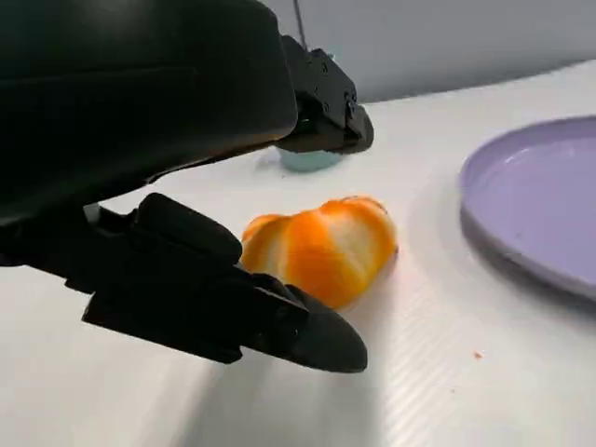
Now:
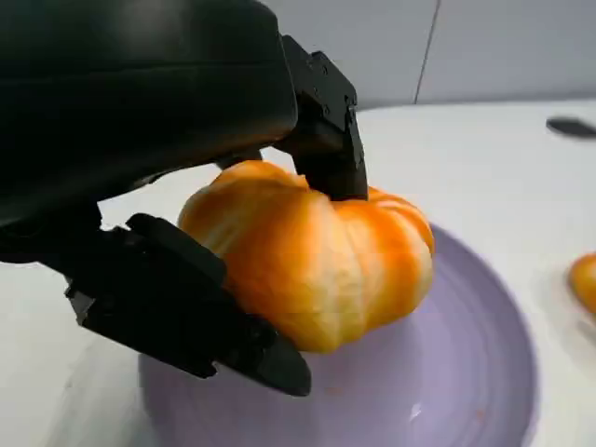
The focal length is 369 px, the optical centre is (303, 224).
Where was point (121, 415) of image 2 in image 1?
[446, 262]
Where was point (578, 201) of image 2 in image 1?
out of view
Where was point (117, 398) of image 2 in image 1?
[436, 253]
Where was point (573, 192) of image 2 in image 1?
out of view
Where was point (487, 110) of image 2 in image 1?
out of view
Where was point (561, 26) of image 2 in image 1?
out of view
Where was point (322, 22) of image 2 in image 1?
out of view
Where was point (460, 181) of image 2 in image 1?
out of view
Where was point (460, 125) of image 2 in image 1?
out of view
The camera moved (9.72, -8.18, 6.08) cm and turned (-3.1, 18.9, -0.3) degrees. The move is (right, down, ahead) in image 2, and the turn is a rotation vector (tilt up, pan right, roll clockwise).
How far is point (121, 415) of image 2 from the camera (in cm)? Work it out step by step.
Match in image 1: (446, 262)
Lens distortion: small
With the camera's turn undone = (446, 262) rotated by (3.1, -18.9, 0.3) degrees = (317, 240)
Parallax in x = 317 - 121 = 196 px
Pixels from centre = 317 - 303 = 14 px
Depth = (focal length × move right - pixels from centre × move ahead) / parallax = (369 × 9.72 - 14 × 6.08) / 196 = (3586.68 - 85.12) / 196 = 3501.56 / 196 = 17.9 cm
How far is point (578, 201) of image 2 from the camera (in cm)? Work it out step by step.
Match in image 1: out of view, so can't triangulate
Estimated depth ≈ 28.6 cm
